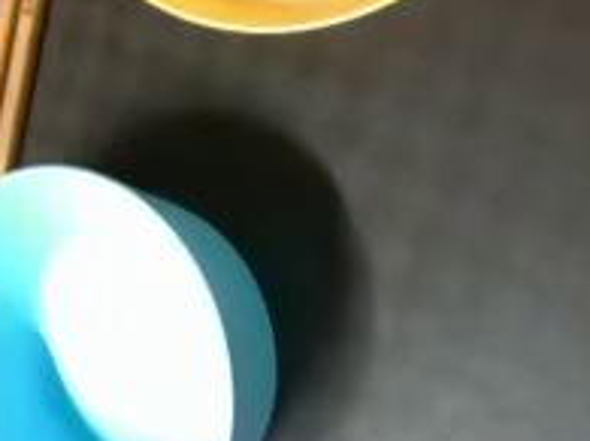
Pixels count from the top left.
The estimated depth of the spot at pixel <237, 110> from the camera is 30.1 centimeters.
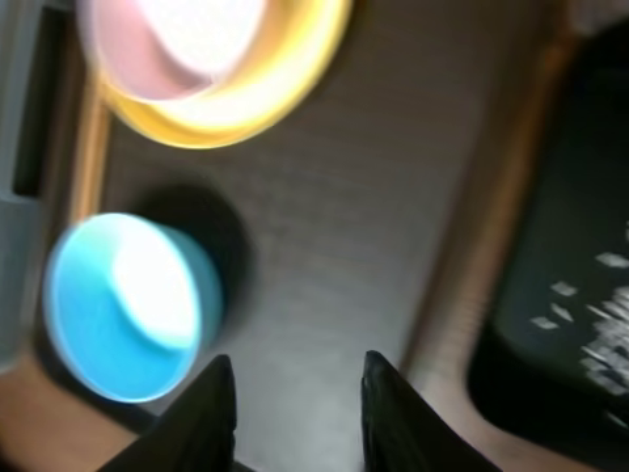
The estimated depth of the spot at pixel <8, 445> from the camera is 37.7 centimeters.
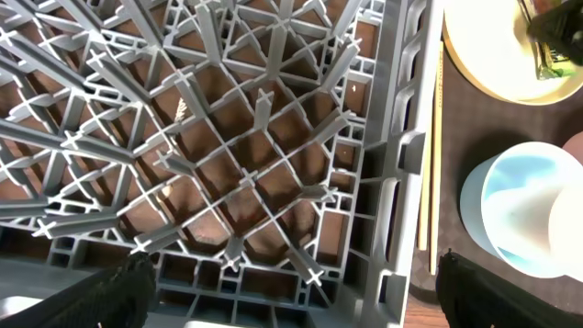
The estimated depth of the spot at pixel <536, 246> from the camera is 22.5 centimeters.
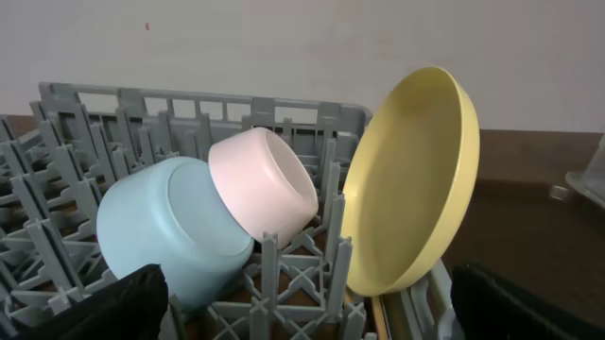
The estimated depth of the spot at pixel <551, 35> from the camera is 57.2 centimeters.
